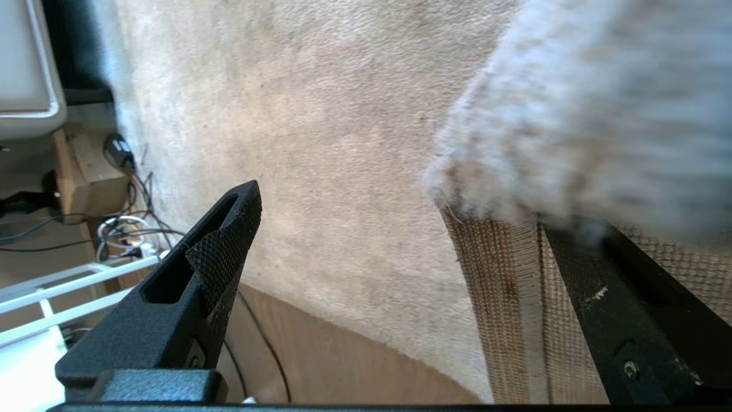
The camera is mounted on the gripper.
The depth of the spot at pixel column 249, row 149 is sixty-one centimetres.
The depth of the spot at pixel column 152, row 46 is seventy-eight centimetres.
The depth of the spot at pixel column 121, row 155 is one hundred ten centimetres.
